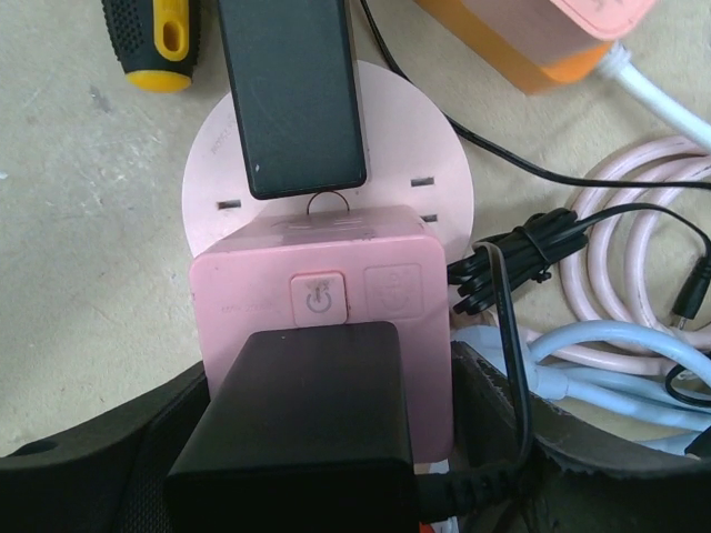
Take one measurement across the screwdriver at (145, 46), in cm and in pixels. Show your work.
Actual span ≈ 2.7 cm
Opposite edges: (112, 46), (198, 46)
Span in the image = 198 − 112 = 86 px
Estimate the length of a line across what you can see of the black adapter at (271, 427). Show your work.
Actual span ≈ 3.3 cm
Opposite edges: (196, 427), (408, 427)
Span in the image = 408 − 196 = 212 px
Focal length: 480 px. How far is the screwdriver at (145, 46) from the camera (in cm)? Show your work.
Depth = focal length × actual span / span in the image = 480 × 2.7 / 86 = 15.1 cm
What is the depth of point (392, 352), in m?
0.094
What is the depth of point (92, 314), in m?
0.201
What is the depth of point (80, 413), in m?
0.211
